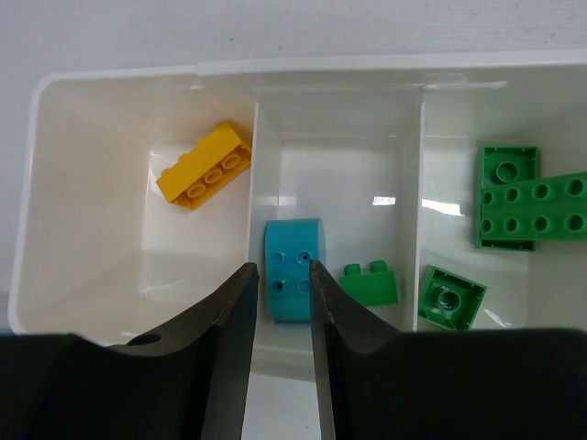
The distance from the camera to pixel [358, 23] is 26.4cm.
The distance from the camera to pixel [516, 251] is 22.5cm.
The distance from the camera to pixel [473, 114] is 20.8cm.
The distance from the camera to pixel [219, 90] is 19.7cm.
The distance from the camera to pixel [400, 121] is 22.3cm.
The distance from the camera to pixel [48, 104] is 20.0cm.
